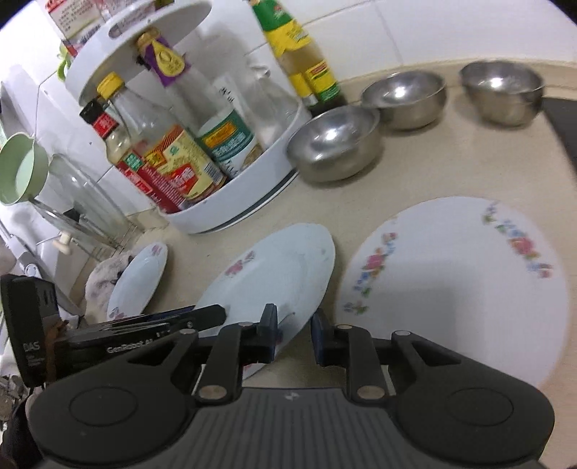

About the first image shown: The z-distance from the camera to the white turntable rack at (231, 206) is 332 mm.
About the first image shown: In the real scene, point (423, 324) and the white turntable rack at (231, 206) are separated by 262 mm, point to point.
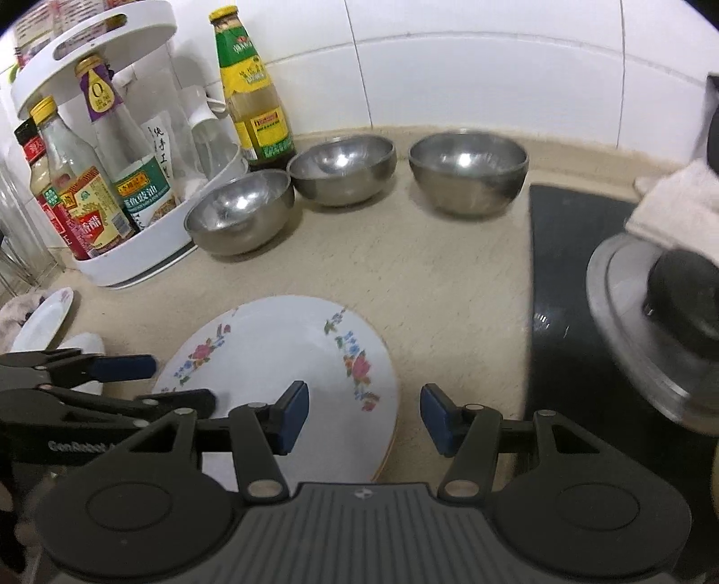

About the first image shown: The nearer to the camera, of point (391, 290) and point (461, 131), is point (391, 290).
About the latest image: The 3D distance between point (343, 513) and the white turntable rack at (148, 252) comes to 372 mm.
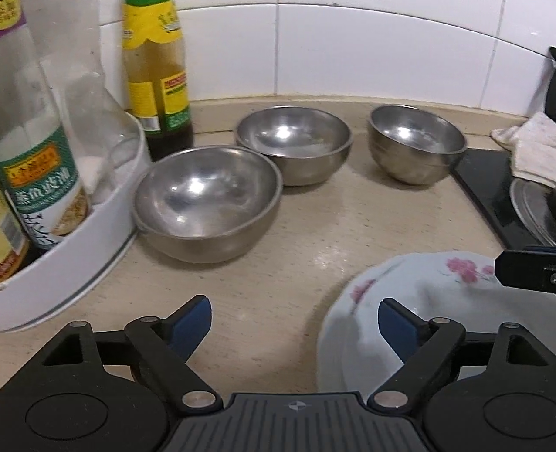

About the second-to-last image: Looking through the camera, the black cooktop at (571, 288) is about 212 mm away.
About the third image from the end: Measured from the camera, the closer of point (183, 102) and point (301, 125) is point (183, 102).
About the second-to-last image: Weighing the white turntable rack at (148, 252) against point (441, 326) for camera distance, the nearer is point (441, 326).
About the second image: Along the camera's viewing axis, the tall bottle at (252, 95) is 339 mm out.
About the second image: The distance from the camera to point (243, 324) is 240 mm.
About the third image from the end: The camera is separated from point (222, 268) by 319 mm.
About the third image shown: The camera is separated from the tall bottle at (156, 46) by 271 mm.
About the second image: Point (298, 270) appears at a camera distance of 289 mm.
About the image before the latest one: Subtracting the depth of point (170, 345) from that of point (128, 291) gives 79 mm.
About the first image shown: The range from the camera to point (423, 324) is 153 mm.
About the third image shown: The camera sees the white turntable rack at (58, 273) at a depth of 191 mm.
